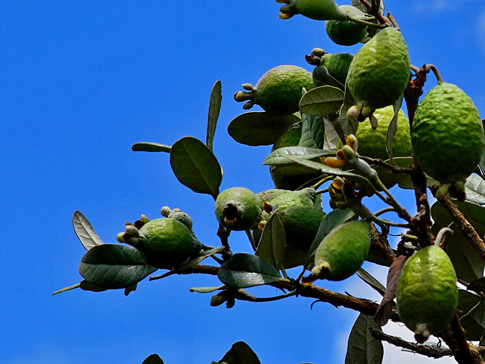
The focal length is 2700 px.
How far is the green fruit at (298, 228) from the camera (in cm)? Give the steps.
Opposite edges: (278, 213), (325, 213)
True span ≈ 2.9 cm
Span in the image = 325 - 278 = 47 px
Depth = focal length * true span / span in the image = 2700 * 2.9 / 47 = 166.6 cm
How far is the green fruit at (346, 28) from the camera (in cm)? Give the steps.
Opposite edges: (324, 27), (367, 27)
True span ≈ 2.7 cm
Span in the image = 367 - 324 = 43 px
Depth = focal length * true span / span in the image = 2700 * 2.7 / 43 = 169.5 cm
